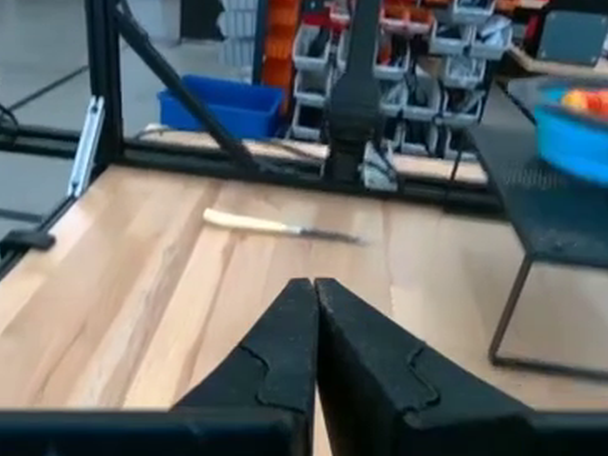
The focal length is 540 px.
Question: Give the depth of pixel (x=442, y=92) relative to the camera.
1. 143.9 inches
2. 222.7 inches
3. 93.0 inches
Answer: 3. 93.0 inches

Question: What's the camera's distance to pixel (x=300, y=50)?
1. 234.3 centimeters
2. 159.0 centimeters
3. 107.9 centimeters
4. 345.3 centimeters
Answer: 1. 234.3 centimeters

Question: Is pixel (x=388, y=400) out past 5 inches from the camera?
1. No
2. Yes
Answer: 1. No

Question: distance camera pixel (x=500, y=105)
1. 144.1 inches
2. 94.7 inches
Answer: 1. 144.1 inches

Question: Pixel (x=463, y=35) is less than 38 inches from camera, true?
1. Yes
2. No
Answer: 2. No

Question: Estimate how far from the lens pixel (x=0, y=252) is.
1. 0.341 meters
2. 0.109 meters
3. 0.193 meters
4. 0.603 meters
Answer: 4. 0.603 meters

